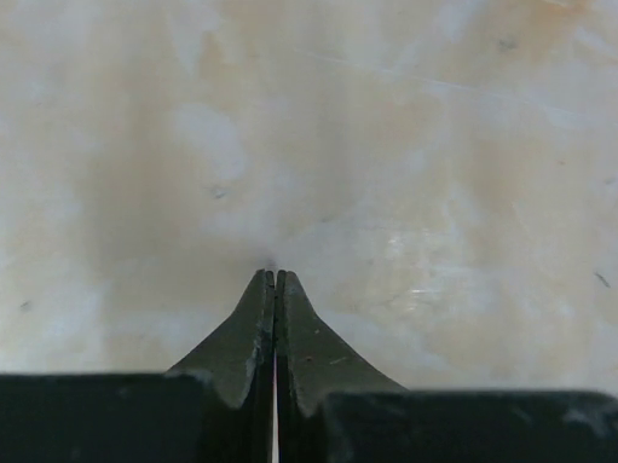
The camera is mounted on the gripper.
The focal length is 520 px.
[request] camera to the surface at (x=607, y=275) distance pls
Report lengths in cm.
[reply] 17.8 cm
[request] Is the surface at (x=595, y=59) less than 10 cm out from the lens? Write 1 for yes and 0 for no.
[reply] 0
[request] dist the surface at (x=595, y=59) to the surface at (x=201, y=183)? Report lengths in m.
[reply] 0.131 m
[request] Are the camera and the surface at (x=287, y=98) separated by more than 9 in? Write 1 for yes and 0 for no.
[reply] 0
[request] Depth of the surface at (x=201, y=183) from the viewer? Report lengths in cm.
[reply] 15.1 cm
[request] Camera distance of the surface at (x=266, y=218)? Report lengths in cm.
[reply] 15.5 cm
